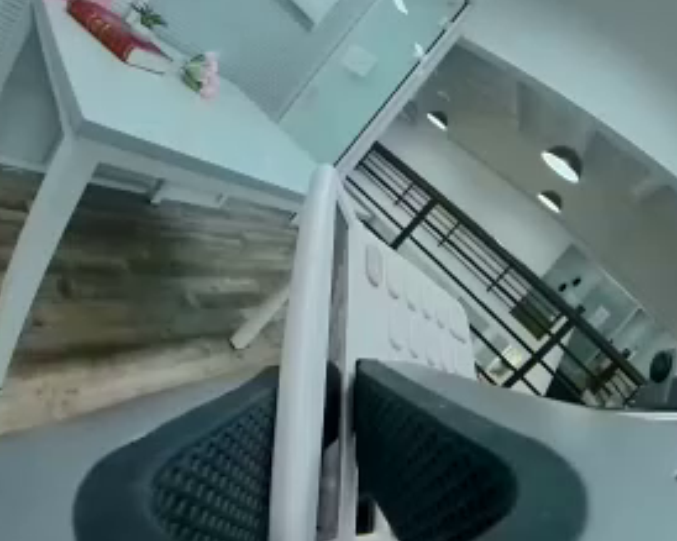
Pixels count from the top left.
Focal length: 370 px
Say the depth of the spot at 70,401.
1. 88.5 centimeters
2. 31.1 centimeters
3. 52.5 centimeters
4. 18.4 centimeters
1
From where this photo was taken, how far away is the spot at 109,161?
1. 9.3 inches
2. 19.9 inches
2
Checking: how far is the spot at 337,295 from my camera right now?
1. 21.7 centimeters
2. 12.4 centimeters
2
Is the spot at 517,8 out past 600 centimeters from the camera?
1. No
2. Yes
1
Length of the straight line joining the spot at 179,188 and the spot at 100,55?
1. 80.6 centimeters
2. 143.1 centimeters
2
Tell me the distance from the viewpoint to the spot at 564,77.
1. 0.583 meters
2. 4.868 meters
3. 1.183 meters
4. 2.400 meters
4
